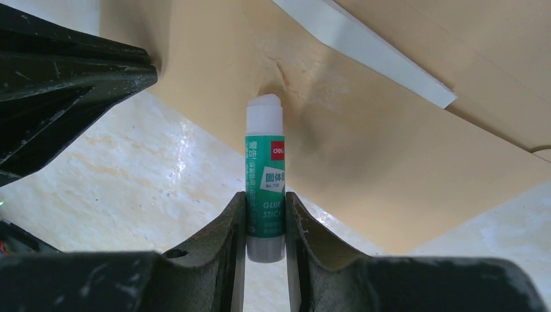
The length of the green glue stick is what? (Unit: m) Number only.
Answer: 0.077
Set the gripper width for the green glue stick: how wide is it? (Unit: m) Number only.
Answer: 0.018
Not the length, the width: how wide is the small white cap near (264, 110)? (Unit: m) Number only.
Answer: 0.017
